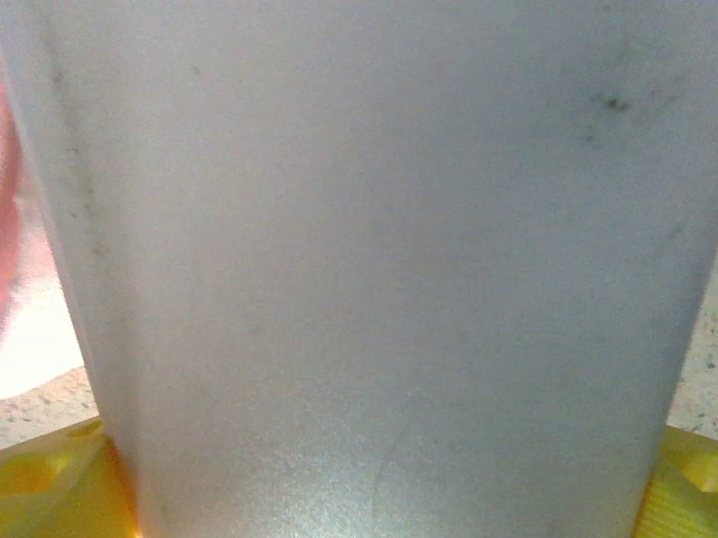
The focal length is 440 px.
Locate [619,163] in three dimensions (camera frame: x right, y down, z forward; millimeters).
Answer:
(29, -12, 49)

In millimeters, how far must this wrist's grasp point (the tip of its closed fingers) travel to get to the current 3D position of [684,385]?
113

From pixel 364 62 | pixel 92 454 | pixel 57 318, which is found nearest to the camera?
pixel 364 62

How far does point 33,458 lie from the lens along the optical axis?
68 millimetres

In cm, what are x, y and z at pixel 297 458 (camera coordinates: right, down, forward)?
(-0.9, 2.7, 6.4)

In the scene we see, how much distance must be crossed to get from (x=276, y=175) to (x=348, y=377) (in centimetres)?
2.8

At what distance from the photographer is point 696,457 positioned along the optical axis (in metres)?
0.068

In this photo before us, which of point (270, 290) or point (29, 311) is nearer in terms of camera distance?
point (270, 290)

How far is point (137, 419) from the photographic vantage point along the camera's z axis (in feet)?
0.219

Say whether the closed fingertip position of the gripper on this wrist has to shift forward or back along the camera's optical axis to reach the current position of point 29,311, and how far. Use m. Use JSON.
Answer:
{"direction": "forward", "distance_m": 0.109}

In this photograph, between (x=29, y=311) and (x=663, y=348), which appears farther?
(x=29, y=311)

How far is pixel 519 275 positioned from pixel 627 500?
0.116 feet

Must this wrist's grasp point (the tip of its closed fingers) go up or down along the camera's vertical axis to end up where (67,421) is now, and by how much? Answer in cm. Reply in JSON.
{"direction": "down", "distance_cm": 4.2}

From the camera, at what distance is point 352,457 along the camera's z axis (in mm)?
63

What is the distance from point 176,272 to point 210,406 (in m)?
0.020

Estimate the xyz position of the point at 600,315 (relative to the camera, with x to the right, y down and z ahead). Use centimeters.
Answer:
(3.0, 0.5, 5.4)

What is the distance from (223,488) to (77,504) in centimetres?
2.0

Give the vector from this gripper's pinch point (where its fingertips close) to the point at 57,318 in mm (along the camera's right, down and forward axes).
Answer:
(-141, -14, 107)

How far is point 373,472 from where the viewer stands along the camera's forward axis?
0.063 metres

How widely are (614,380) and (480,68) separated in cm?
4.2

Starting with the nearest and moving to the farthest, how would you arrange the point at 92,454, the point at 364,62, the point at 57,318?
the point at 364,62 < the point at 92,454 < the point at 57,318

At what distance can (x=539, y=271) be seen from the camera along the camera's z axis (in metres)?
0.053

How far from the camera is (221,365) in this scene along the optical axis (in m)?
0.061

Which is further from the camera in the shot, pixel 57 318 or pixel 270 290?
pixel 57 318

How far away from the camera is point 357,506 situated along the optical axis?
66 millimetres

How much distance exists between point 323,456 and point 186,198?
0.040 m

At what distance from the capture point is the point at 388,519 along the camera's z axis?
0.216 ft
